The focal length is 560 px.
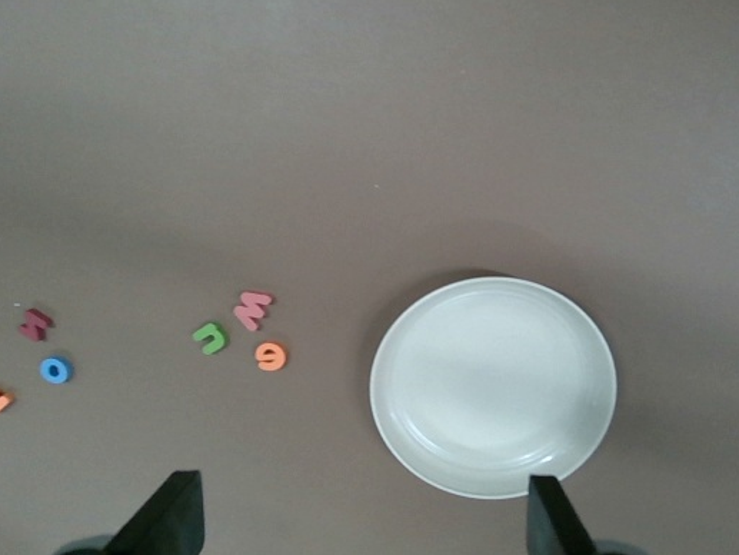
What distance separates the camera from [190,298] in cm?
48.9

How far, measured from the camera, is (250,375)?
500 mm

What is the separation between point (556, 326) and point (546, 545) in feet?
1.089

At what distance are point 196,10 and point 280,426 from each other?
0.351 metres

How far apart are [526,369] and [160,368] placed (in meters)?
0.325

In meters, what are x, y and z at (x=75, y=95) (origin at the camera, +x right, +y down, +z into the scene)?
(-0.236, -0.146, 0.460)

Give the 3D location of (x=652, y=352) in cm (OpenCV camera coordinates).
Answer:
(23.4, 6.2, 44.0)

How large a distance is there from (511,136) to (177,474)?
349 millimetres

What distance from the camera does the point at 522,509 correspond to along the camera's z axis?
0.494 m

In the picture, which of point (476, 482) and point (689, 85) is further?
point (476, 482)

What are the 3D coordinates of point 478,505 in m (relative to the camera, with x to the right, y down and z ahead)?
(0.100, 0.210, 0.500)

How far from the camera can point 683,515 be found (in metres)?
0.472

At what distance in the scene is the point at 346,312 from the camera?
471 mm

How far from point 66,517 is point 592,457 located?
0.519 metres

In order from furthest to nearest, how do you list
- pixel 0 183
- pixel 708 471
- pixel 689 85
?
pixel 0 183
pixel 708 471
pixel 689 85

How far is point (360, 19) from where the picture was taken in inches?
16.20

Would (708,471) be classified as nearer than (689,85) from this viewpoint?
No

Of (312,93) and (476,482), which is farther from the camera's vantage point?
(476,482)

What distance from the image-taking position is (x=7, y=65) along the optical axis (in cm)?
46.2

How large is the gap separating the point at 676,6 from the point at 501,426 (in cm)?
35.1

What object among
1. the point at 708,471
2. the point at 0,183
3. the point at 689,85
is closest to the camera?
the point at 689,85

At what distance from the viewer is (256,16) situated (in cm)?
42.2

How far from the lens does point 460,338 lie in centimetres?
45.5
